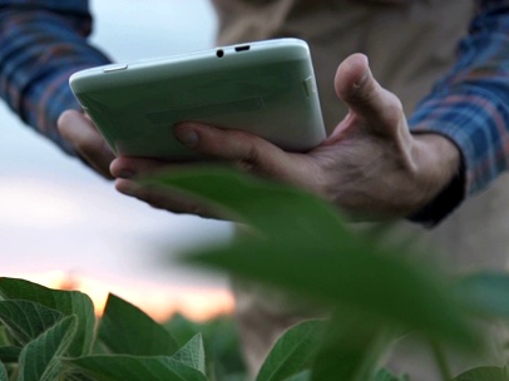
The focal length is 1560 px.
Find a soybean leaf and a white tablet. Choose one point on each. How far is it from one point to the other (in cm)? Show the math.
Soybean leaf: at (350, 282), depth: about 44.2 cm
White tablet: at (204, 98), depth: about 88.0 cm
Offset in the image plane: about 8.9 cm
Depth offset = 88.0 - 44.2 = 43.8 cm
Straight-line distance = sqrt(offset in the image plane^2 + depth offset^2) = sqrt(8.9^2 + 43.8^2) = 44.7 cm
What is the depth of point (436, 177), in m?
1.193
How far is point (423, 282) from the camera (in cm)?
44.0
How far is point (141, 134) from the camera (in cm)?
94.1
